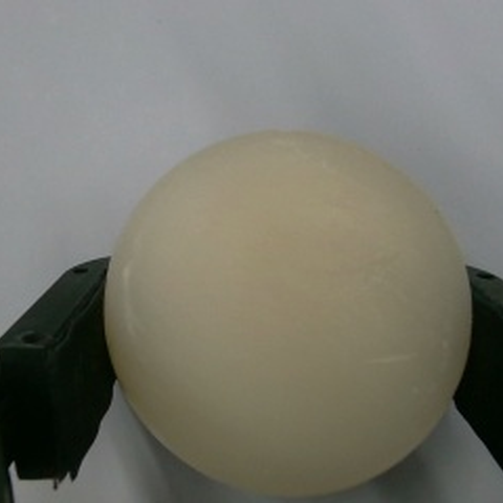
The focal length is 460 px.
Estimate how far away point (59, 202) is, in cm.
11.8
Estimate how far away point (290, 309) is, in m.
0.066
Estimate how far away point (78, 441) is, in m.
0.071
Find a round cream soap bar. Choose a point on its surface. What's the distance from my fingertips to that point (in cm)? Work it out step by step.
Where the fingertips would meet: pixel (265, 277), depth ~ 11.2 cm
Round cream soap bar: pixel (288, 309), depth ~ 6.7 cm
Forward = object depth - fingertip depth = 6.7 - 11.2 = -4.5 cm
Right of the fingertips ~ 0.0 cm
Down from the fingertips ~ 0.2 cm
Straight-line distance = sqrt(forward**2 + right**2 + down**2) = sqrt((-4.5)**2 + 0.0**2 + 0.2**2) = 4.5 cm
